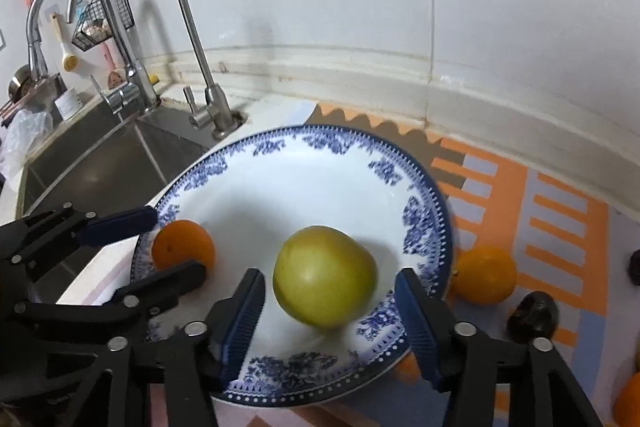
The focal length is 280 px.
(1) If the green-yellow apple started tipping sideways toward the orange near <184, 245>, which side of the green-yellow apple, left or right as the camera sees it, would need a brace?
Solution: Left
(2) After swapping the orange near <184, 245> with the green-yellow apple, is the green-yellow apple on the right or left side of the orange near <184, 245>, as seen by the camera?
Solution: Left
